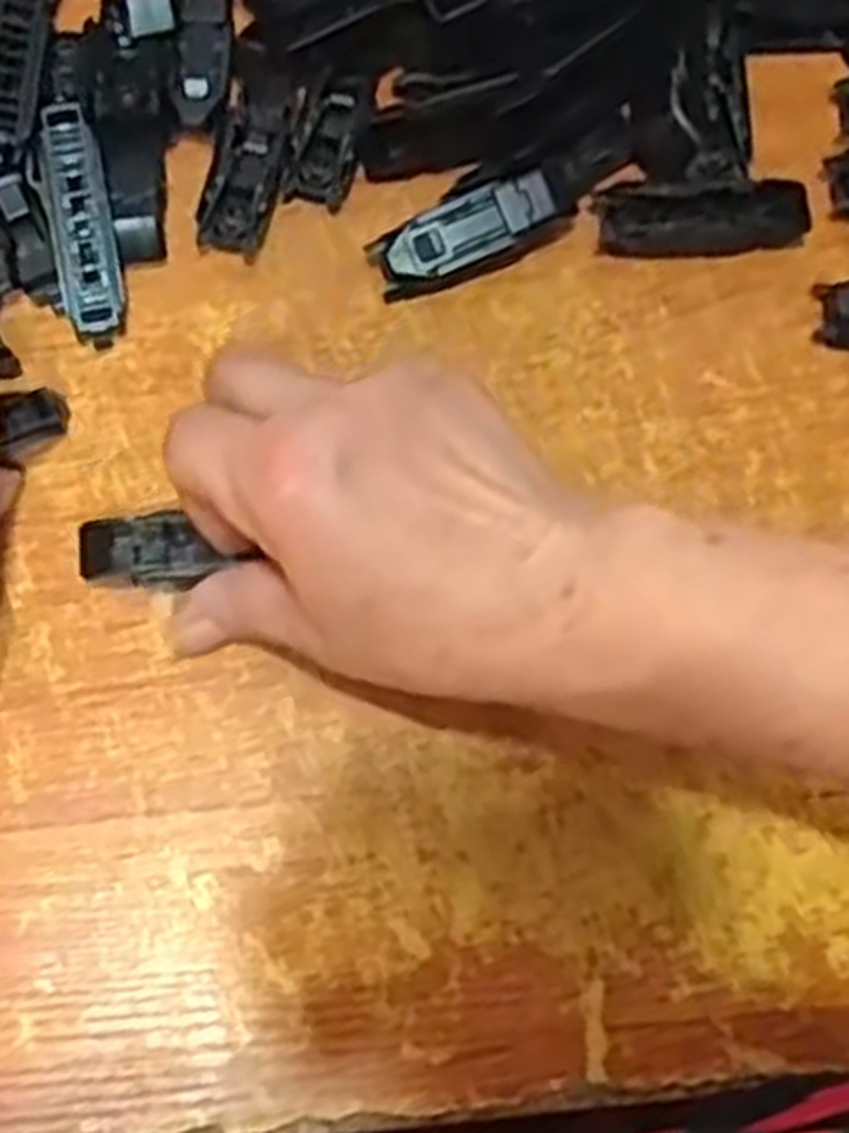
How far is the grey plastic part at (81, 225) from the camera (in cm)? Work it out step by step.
Edges: (61, 102), (100, 346)
Real size ≈ 8.0 cm
Size in the image = √((100 - 61)² + (346 - 102)²) = 247 px
Focal length ≈ 1290 px
Distance from the camera = focal length · real size / size in the image = 1290 · 8.0 / 247 = 41.8 cm
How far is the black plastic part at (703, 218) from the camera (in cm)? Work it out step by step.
Edges: (598, 219), (811, 215)
Real size ≈ 6.9 cm
Size in the image = √((811 - 598)² + (219 - 215)²) = 213 px
Distance from the camera = focal length · real size / size in the image = 1290 · 6.9 / 213 = 41.8 cm
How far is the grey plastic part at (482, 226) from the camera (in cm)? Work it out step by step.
Edges: (383, 294), (574, 208)
Real size ≈ 6.8 cm
Size in the image = √((574 - 383)² + (294 - 208)²) = 209 px
Distance from the camera = focal length · real size / size in the image = 1290 · 6.8 / 209 = 42.0 cm
